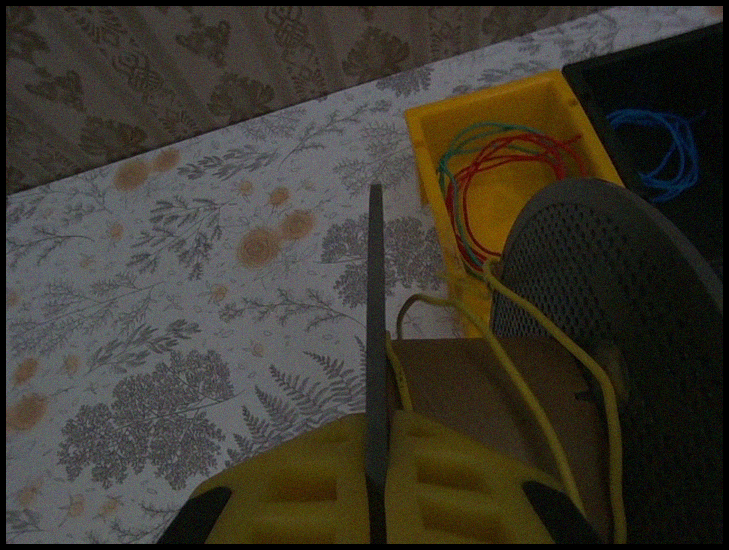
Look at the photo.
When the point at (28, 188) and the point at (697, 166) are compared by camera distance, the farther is the point at (28, 188).
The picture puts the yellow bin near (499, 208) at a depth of 36.7 centimetres.
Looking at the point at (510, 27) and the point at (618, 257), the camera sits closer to the point at (618, 257).
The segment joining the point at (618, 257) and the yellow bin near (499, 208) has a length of 25.7 centimetres.
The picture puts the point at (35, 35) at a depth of 34.4 centimetres.
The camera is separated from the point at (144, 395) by 36.1 centimetres.
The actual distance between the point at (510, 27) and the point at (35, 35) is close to 41.9 centimetres.
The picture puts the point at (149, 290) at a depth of 40.0 centimetres.
